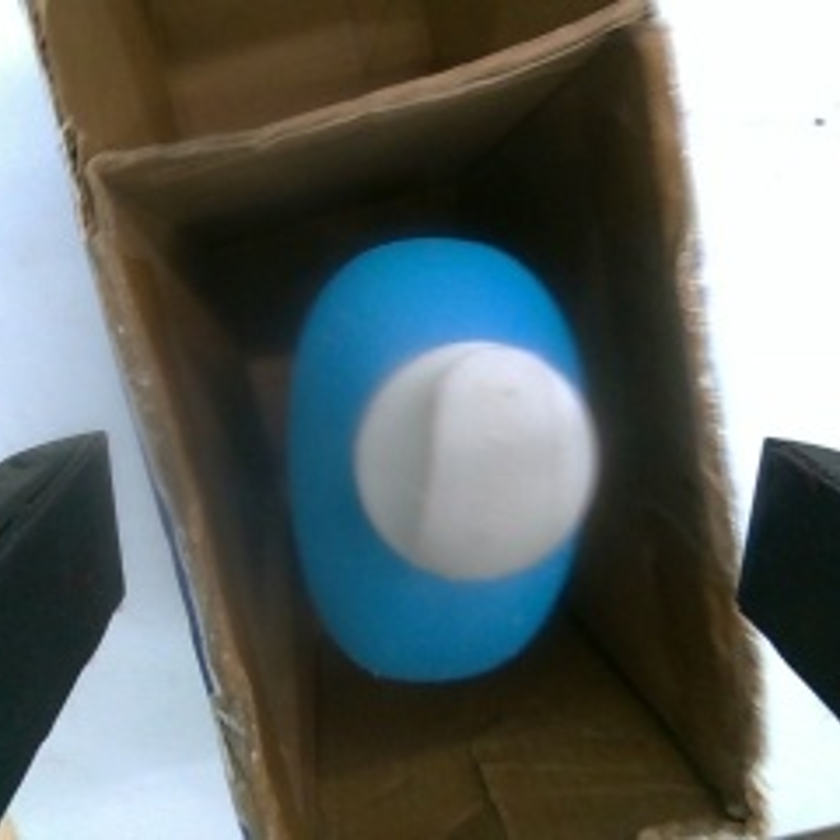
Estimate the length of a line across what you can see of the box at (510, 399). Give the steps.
Actual size: about 9.8 cm
Edges: (148, 452), (706, 371)
Size in pixels = sqrt((706 - 148)^2 + (452 - 371)^2) = 564 px
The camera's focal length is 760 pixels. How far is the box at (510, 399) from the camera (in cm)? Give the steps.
Depth = focal length * actual size / size in pixels = 760 * 9.8 / 564 = 13.2 cm
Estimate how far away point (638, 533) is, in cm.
16.1
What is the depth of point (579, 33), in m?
0.125
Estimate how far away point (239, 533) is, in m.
0.172
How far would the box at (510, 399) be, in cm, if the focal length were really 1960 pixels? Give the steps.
Depth = focal length * actual size / size in pixels = 1960 * 9.8 / 564 = 34.1 cm
